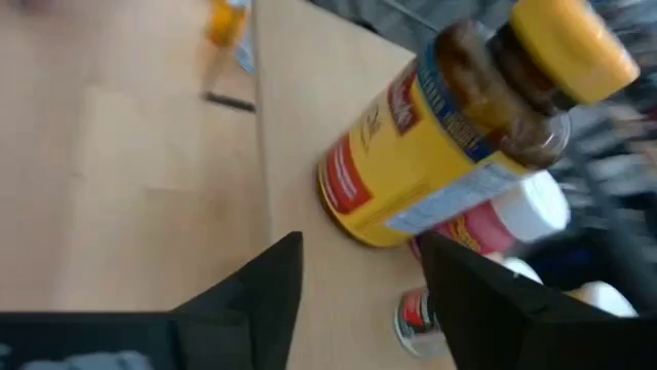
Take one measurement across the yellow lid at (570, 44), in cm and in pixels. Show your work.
True size ≈ 2.4 cm
Endpoints: (541, 69), (601, 19)
Size in pixels = √((601 − 541)² + (69 − 19)²) = 78 px
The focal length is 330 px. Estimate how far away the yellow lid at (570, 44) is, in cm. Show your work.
Distance from the camera = focal length × true size / size in pixels = 330 × 2.4 / 78 = 10.2 cm
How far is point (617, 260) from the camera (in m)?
1.727
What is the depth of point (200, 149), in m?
0.334
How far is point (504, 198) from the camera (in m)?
0.165
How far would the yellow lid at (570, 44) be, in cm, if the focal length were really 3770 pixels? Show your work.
Distance from the camera = focal length × true size / size in pixels = 3770 × 2.4 / 78 = 116.0 cm
